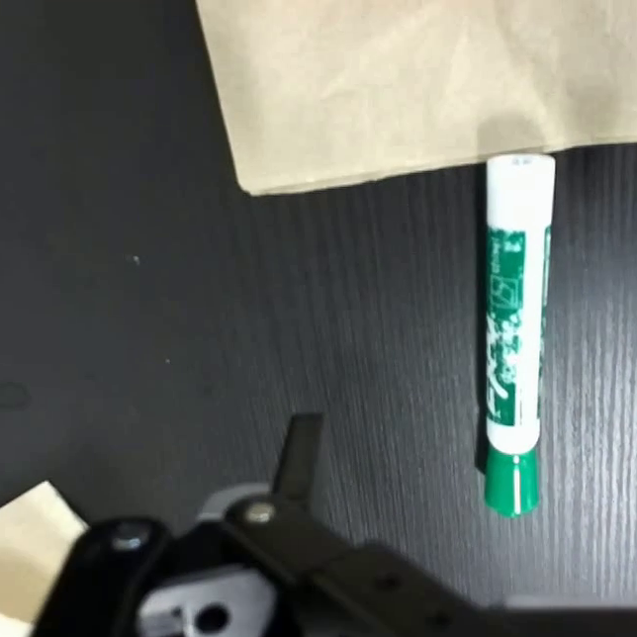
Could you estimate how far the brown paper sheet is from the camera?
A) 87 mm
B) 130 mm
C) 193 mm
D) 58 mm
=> C
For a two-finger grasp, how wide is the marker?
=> 17 mm
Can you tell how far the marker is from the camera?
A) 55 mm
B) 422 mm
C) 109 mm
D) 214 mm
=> D
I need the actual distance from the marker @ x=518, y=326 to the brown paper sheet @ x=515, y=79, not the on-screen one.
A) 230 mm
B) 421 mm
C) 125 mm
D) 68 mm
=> D
